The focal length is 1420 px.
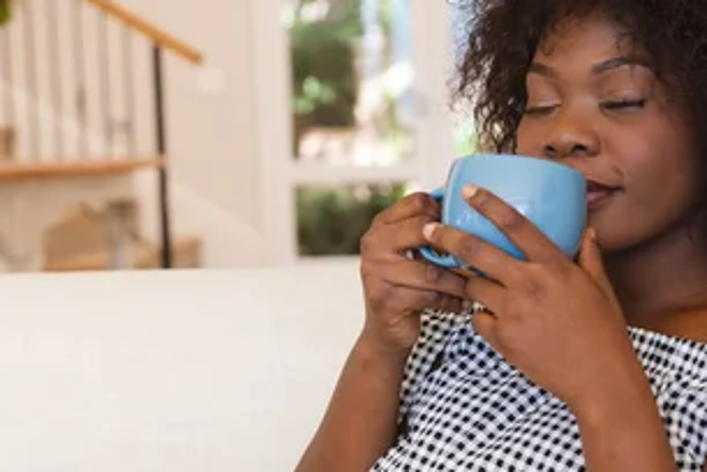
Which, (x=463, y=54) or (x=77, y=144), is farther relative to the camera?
(x=77, y=144)

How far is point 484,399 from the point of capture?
1184 millimetres

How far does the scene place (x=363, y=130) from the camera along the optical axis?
6.58 meters

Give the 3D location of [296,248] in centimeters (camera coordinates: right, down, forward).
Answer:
(-27, 6, 667)

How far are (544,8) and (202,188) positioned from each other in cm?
556

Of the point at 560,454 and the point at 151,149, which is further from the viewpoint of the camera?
the point at 151,149

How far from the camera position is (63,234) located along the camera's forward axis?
5.83m

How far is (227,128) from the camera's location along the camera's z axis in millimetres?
6756

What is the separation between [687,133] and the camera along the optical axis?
119 centimetres

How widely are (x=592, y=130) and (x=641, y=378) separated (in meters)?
0.24

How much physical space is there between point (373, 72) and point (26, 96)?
1.73 meters

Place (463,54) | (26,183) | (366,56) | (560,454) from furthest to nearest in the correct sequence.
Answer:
(366,56), (26,183), (463,54), (560,454)

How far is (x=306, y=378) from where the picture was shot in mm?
1566

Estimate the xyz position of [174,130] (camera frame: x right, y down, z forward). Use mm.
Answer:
(-855, -501, 6833)

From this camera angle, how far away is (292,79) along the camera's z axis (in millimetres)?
6642

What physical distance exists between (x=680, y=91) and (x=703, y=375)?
242 mm

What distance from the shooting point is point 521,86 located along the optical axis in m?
1.42

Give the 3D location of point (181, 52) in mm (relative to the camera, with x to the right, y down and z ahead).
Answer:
(-747, -796, 6225)

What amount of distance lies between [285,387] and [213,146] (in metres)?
5.28

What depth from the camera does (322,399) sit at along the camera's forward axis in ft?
5.12

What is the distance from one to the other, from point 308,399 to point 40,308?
12.8 inches

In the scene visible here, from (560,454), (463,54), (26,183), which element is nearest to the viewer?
(560,454)

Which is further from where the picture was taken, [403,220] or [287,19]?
[287,19]
